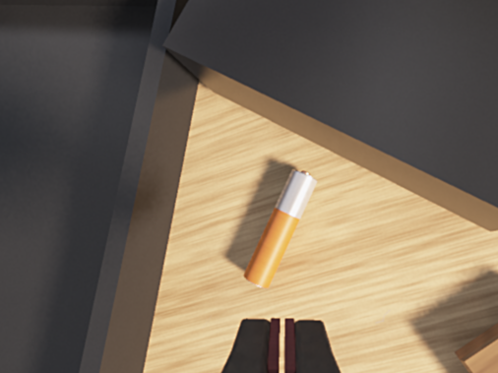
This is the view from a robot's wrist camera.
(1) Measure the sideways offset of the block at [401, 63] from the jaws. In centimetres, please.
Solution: 3.3 centimetres right
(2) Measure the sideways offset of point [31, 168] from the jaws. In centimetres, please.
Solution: 11.6 centimetres left
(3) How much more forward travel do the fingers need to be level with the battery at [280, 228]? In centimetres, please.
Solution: 5.9 centimetres
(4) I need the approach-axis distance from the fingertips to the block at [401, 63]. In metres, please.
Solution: 0.041 metres
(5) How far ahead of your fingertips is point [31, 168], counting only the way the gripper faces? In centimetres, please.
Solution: 10.2 centimetres
